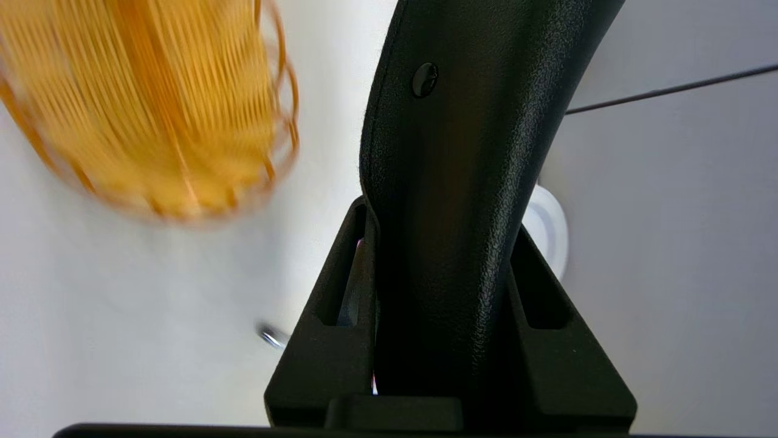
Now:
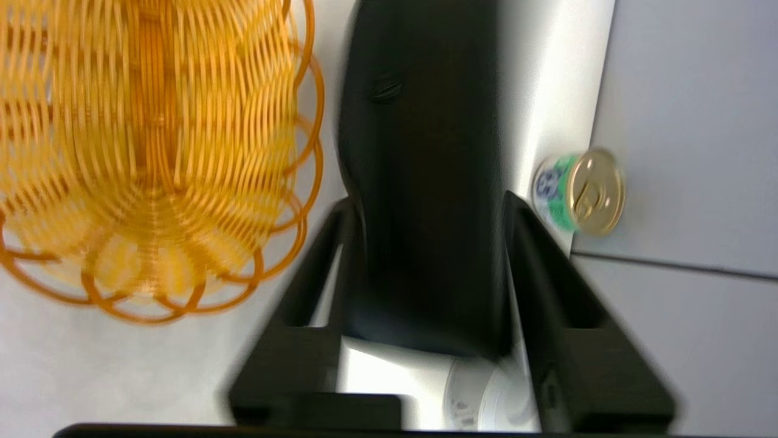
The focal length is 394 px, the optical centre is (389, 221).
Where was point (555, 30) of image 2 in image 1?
out of view
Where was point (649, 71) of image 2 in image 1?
out of view
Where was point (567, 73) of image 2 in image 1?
out of view
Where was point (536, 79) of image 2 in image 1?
out of view
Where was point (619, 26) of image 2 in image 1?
out of view
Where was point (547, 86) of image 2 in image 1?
out of view
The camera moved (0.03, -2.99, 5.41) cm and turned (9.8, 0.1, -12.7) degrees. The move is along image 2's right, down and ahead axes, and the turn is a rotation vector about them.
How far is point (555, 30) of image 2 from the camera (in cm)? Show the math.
Same point in image 1: out of view, so can't triangulate
Estimated depth ≈ 41.1 cm
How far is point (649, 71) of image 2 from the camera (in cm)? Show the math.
Same point in image 1: out of view, so can't triangulate
Estimated depth ≈ 42.5 cm
